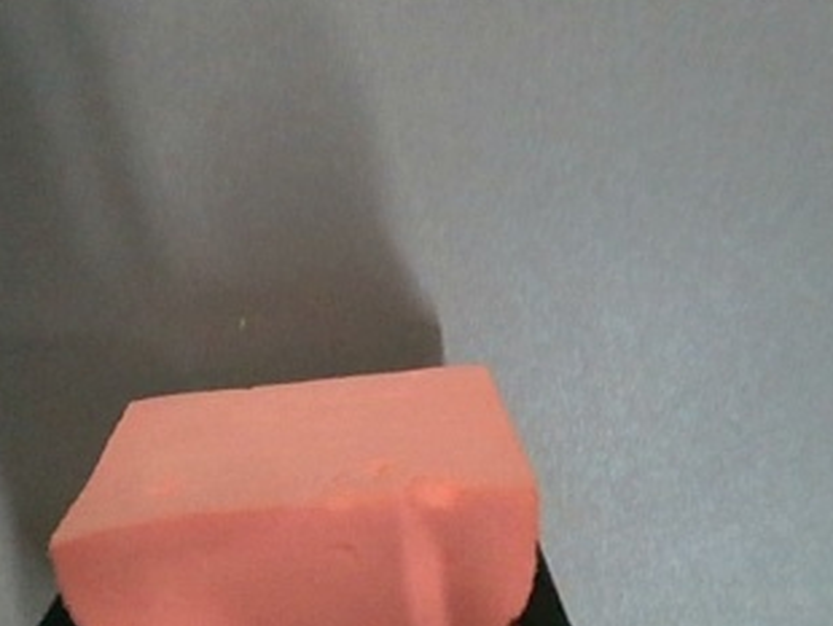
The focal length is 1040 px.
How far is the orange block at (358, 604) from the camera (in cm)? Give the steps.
Actual size ≈ 5.6 cm
Endpoints: (68, 604), (522, 604)
Size in the image = 522 - 68 = 454 px
Distance = focal length × actual size / size in the image = 1040 × 5.6 / 454 = 12.8 cm
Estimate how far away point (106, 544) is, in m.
0.12
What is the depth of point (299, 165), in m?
0.20
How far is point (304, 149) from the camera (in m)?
0.20
